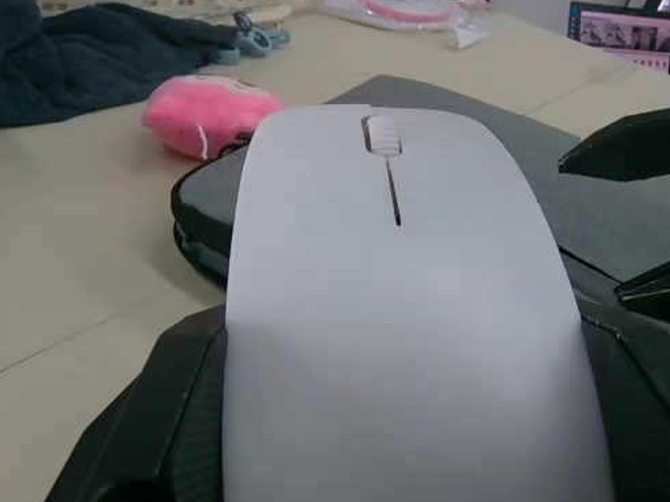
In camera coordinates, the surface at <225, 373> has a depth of 8cm.
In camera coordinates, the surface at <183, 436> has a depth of 6cm.
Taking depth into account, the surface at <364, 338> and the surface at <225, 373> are 2cm apart.
